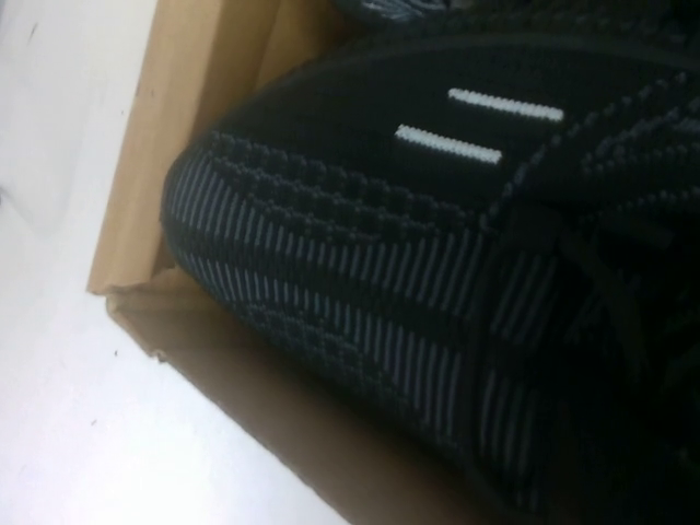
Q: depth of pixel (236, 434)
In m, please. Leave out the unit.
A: 0.357
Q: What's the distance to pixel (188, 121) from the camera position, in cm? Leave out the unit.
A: 19.4
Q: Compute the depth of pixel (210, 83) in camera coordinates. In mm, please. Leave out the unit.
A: 194
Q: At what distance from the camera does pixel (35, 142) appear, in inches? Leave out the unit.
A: 21.7
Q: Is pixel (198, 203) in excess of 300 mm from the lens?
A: No.
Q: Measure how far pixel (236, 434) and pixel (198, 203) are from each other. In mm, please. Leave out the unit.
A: 215
